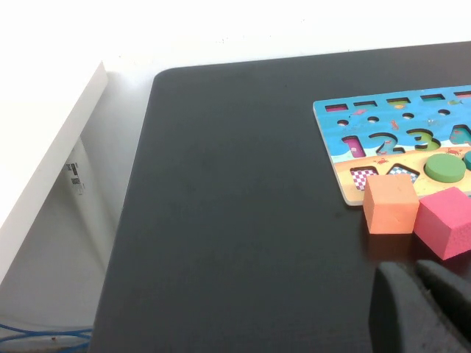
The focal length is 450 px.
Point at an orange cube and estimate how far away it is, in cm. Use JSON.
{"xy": [390, 206], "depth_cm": 35.2}
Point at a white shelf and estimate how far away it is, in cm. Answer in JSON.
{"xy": [52, 146], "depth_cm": 45.3}
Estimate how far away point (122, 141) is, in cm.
68.8
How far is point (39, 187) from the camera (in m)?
0.419
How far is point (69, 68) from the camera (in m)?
0.590
